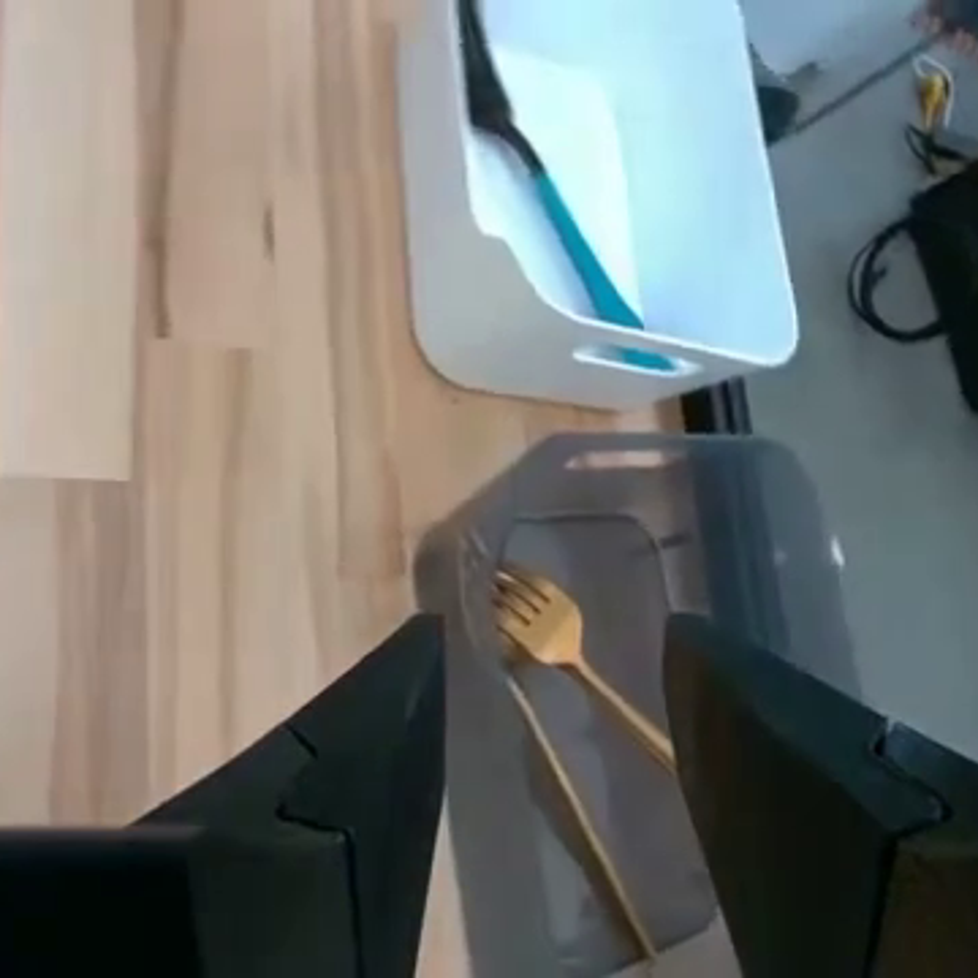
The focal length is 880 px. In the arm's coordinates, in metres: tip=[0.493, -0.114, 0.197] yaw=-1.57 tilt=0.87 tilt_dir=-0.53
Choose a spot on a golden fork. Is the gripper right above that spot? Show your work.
Golden fork: pixel (547, 639)
Spot straight below the gripper: (185, 748)
Error right in the picture ≈ 0.109 m
Error up in the picture ≈ 0.038 m
Picture right, in the arm's axes = (cos(yaw), sin(yaw)) = (cos(-1.57), sin(-1.57)) = (0.001, -1.000)
Picture up, in the arm's axes = (-sin(yaw), cos(yaw)) = (1.000, 0.001)
Move = error right × picture right + error up × picture up = 0.109 × (0.001, -1.000) + 0.038 × (1.000, 0.001) = (0.038, -0.109) m
Target = tip + move = (0.493, -0.114) + (0.038, -0.109) = (0.531, -0.223) m
Length of the move = √(0.038² + (-0.109)²) = 0.115 m
Lined up (within 0.02 m)? 0.115 ≥ 0.02, so no
